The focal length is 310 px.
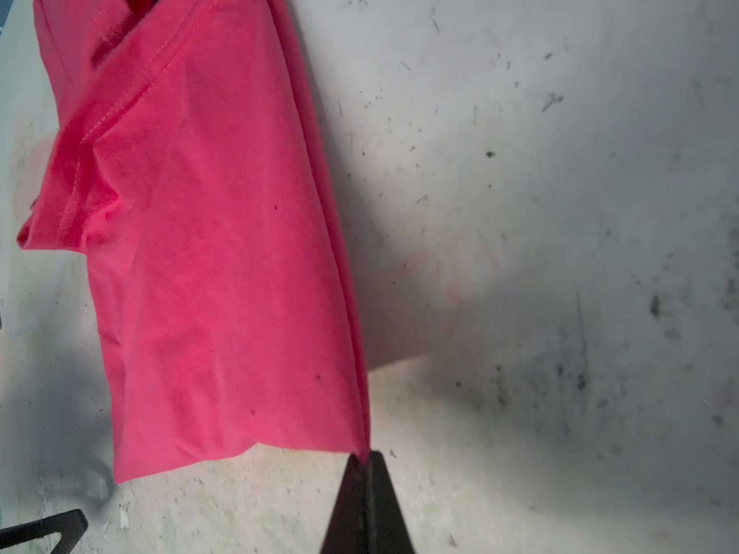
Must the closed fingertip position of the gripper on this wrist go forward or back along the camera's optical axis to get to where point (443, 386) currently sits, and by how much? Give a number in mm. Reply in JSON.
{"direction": "forward", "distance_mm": 19}

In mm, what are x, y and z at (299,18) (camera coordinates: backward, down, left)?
(-139, -106, 31)

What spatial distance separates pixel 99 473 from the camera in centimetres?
24.7

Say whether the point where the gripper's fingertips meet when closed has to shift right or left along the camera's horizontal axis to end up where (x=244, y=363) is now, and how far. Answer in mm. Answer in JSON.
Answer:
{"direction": "left", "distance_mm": 54}

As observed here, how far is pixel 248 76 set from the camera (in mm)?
142

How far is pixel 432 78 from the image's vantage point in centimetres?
11.4

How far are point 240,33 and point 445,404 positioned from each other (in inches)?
6.77

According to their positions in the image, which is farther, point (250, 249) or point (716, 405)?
point (250, 249)

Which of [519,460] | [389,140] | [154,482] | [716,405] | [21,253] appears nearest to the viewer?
[716,405]

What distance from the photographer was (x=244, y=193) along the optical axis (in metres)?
0.142

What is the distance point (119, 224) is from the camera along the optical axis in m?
0.196

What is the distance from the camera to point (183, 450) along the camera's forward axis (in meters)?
0.167

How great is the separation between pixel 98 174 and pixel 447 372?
0.240 m

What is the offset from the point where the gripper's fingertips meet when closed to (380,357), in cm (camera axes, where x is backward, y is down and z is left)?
(-3.1, -2.4, -0.8)

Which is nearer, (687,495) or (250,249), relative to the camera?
(687,495)

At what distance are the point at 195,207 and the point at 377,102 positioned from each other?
9.9 cm

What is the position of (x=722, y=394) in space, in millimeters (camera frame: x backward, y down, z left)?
(-80, 28, -89)

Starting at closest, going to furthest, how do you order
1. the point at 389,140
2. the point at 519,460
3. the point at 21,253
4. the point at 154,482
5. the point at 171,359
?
the point at 519,460 < the point at 389,140 < the point at 171,359 < the point at 154,482 < the point at 21,253

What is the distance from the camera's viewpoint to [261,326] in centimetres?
13.5

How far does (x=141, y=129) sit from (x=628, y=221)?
231 mm

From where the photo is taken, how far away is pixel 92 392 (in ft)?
0.816

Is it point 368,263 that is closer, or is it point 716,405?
point 716,405

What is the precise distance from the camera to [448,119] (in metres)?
0.111

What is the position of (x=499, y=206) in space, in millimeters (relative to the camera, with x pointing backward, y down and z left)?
(-103, -21, -42)

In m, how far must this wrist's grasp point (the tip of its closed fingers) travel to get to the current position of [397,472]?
0.036

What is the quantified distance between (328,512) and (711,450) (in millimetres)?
133

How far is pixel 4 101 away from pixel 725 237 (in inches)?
22.45
